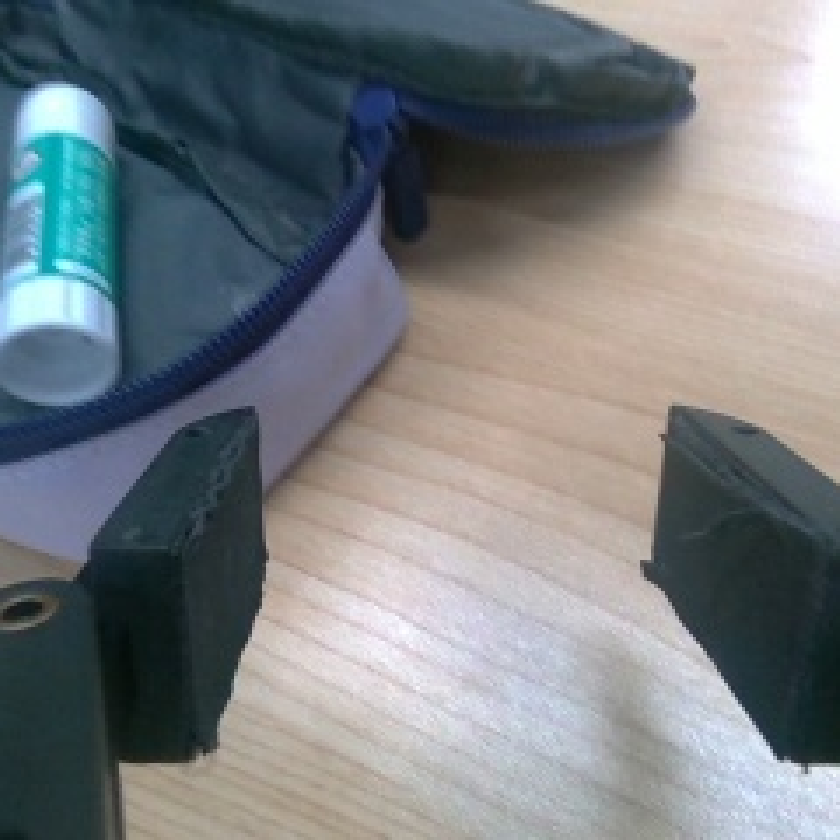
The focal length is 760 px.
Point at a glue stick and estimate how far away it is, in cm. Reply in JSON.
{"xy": [57, 334], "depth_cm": 15.3}
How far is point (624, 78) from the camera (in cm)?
16.9
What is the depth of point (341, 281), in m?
0.139
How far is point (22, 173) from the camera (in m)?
0.182
